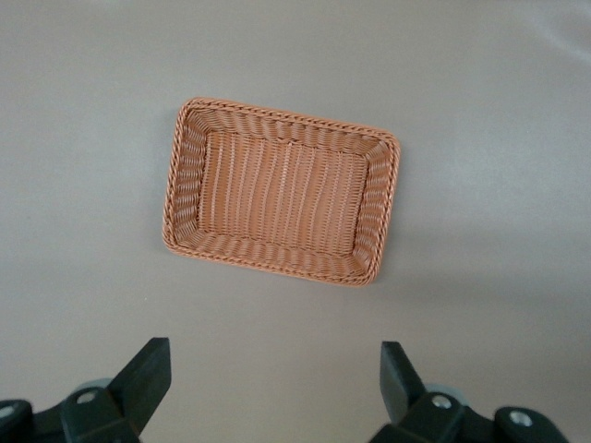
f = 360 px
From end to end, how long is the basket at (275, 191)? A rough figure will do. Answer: Roughly 0.35 m
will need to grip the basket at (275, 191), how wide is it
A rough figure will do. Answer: Roughly 0.24 m
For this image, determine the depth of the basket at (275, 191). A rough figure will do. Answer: Roughly 0.61 m
